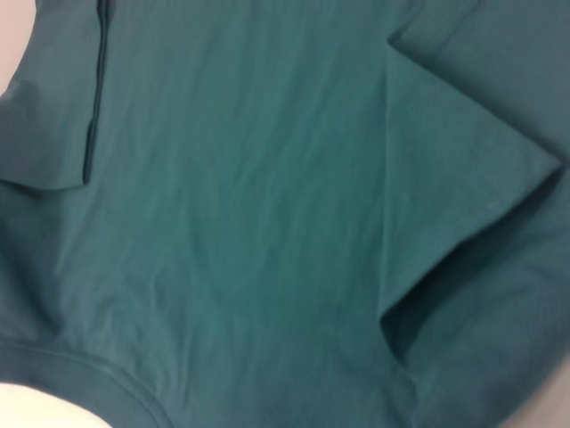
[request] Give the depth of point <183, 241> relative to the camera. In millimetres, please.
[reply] 312 mm.
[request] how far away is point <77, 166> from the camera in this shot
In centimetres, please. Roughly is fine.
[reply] 39 cm.
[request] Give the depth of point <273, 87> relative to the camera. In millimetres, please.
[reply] 303 mm.
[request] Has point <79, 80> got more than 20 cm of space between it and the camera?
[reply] Yes.
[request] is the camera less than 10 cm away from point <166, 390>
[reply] No.
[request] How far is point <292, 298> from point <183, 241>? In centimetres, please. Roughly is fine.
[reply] 9 cm.
